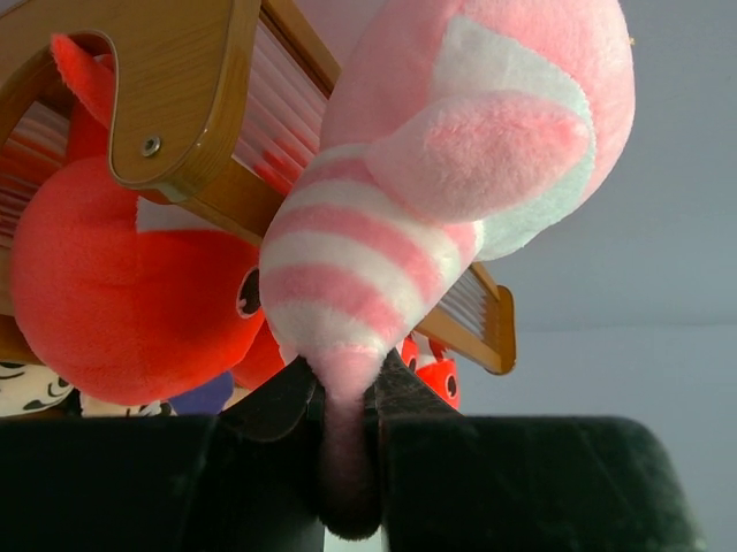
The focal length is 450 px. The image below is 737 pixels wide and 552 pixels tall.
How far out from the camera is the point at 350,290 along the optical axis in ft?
0.327

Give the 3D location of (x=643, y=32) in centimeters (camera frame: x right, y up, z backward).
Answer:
(15.7, 14.5, -25.8)

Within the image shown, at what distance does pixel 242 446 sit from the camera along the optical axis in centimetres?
4.3

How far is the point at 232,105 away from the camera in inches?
4.66

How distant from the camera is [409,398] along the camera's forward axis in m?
0.084

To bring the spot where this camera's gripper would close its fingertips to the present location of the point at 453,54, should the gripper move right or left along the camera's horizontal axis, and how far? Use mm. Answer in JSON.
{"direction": "right", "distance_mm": 25}

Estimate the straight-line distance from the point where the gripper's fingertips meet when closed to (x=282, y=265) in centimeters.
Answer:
5.0

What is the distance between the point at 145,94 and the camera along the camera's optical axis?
12.7 centimetres

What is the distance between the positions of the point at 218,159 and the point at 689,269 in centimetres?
63.9

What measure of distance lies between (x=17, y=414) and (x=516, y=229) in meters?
0.292

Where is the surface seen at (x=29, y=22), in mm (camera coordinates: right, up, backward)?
(-132, 100, -173)

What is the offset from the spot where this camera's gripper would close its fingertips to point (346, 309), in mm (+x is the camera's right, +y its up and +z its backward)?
(0, 10, 50)

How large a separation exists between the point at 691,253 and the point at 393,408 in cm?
58.7

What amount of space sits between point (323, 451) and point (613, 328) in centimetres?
93.5

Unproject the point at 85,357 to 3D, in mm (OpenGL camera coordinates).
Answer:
(-106, -28, -166)

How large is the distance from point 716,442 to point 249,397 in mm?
953

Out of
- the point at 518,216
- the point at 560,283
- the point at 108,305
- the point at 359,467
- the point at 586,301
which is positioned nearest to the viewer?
the point at 359,467

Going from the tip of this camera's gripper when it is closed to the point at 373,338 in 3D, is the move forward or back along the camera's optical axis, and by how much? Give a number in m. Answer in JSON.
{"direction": "back", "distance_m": 0.050}

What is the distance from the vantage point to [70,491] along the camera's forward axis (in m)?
0.031

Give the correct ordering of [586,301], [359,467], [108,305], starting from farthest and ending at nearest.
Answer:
[586,301]
[108,305]
[359,467]

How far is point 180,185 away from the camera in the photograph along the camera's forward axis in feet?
0.386

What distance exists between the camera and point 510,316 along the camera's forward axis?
21.30 inches

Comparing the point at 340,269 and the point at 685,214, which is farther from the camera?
the point at 685,214

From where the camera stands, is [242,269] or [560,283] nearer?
[242,269]

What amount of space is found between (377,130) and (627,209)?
0.420 m

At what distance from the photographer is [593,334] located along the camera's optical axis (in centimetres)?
90.0

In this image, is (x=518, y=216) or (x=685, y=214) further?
(x=685, y=214)
